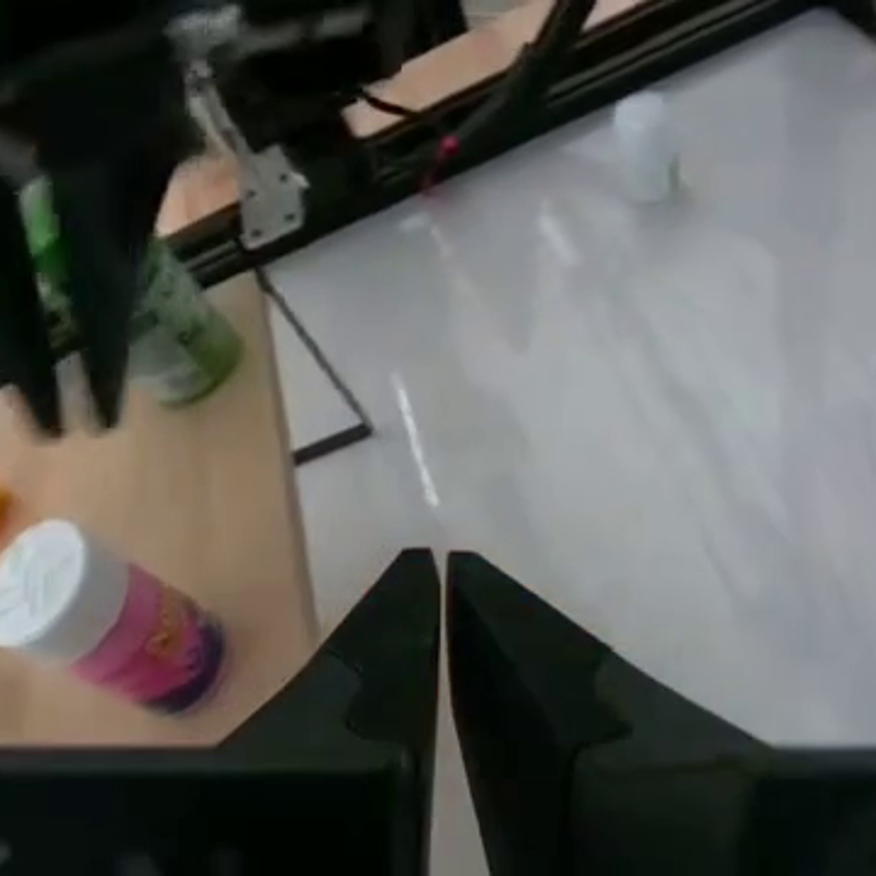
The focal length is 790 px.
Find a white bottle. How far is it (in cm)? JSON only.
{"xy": [641, 118], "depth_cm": 45.8}
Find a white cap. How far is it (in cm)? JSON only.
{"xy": [57, 585], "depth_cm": 21.3}
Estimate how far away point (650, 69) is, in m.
0.549
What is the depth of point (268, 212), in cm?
61.6
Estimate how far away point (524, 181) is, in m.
0.555
